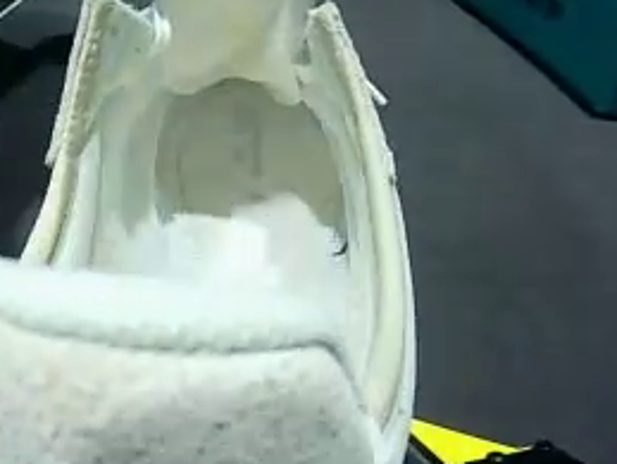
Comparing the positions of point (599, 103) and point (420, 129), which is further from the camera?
point (599, 103)

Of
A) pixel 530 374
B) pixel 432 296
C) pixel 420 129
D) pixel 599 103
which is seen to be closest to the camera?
pixel 530 374

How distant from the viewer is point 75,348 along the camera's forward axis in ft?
0.150

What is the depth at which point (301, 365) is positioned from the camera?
0.049 metres

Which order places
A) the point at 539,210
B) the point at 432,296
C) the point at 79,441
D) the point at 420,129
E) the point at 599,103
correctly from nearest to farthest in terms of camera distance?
the point at 79,441 → the point at 432,296 → the point at 539,210 → the point at 420,129 → the point at 599,103

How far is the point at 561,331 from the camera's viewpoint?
19.0 centimetres

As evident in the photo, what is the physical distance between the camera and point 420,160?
0.920 feet

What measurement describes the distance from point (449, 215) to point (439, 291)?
2.08 inches

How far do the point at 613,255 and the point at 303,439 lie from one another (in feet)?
0.781

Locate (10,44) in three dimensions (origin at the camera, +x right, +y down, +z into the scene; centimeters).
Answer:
(-32.8, -22.2, 47.5)

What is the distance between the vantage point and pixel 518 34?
446 millimetres

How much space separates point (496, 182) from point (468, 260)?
70mm

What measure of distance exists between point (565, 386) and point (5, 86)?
45.5cm

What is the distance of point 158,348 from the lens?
0.152ft

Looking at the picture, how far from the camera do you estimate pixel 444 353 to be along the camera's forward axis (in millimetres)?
182

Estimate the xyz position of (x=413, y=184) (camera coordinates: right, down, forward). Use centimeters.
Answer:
(5.6, -2.5, 26.3)

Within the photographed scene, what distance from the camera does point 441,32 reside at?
46.5 centimetres

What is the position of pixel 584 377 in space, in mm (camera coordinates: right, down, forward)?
(112, 54, 173)

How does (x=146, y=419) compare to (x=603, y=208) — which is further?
(x=603, y=208)

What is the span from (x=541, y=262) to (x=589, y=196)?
0.079 meters

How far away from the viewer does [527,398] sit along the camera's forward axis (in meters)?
0.167

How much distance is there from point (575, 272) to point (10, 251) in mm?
271

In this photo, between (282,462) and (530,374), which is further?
(530,374)
